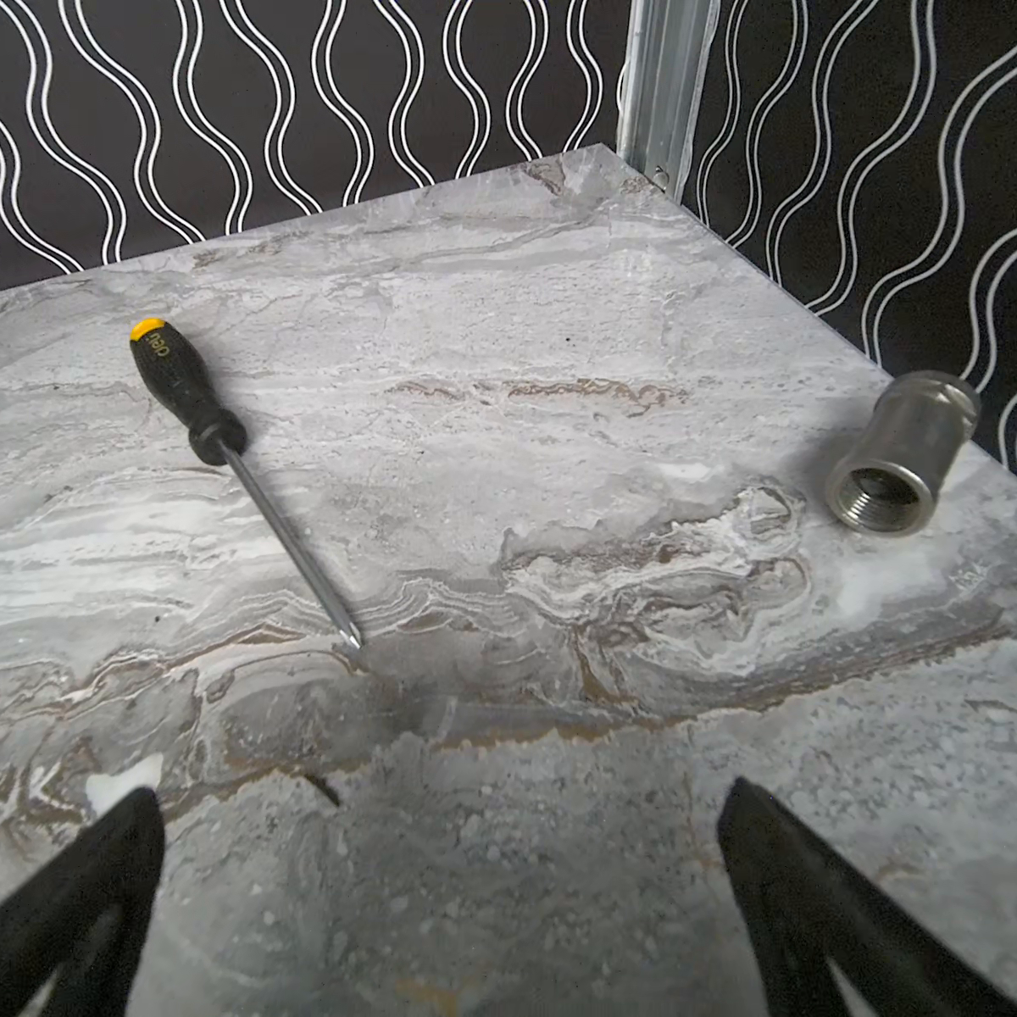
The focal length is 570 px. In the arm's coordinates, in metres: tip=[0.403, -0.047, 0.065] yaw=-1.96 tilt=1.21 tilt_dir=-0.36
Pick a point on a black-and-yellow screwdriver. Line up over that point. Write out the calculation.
Black-and-yellow screwdriver: at (168, 358)
Going straight down, the gripper lands at: (475, 892)
Error right in the picture ~ -0.130 m
Error up in the picture ~ 0.183 m
Picture right, in the arm's axes = (cos(yaw), sin(yaw)) = (cos(-1.96), sin(-1.96)) = (-0.379, -0.925)
Picture up, in the arm's axes = (-sin(yaw), cos(yaw)) = (0.925, -0.379)
Move = error right * picture right + error up * picture up = -0.130 * (-0.379, -0.925) + 0.183 * (0.925, -0.379) = (0.219, 0.051) m
Goal = tip + move = (0.403, -0.047) + (0.219, 0.051) = (0.622, 0.004) m
Length of the move = sqrt(0.219**2 + 0.051**2) = 0.225 m
Already lined up (within 0.02 m)? 0.225 >= 0.02, so no
